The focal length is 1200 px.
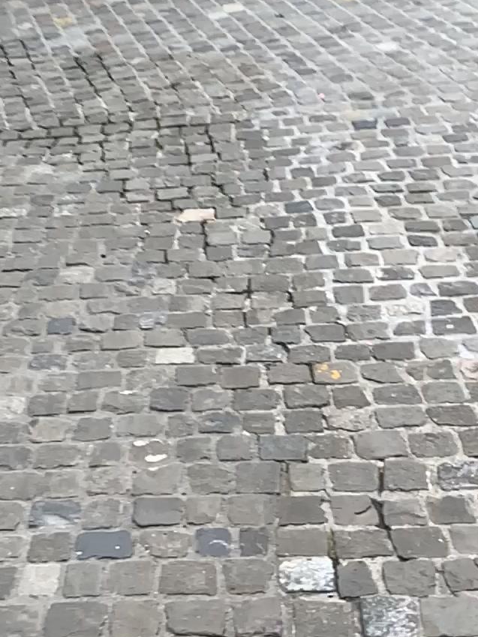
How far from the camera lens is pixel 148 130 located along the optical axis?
181 inches

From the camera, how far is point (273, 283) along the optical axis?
3342mm

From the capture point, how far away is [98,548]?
2338mm

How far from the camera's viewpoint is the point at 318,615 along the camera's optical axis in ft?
7.07

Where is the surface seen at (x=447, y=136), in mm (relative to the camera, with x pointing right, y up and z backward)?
(737, 646, -4292)

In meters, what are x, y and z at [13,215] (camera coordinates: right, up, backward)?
(-0.74, 0.34, -3.89)

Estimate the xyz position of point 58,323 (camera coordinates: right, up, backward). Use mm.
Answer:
(-480, -12, -3179)

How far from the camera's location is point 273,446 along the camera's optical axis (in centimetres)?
263

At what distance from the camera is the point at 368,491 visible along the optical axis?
247 centimetres

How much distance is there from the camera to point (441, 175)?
13.0 ft

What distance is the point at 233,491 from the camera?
249 centimetres

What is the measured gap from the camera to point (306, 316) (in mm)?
3157
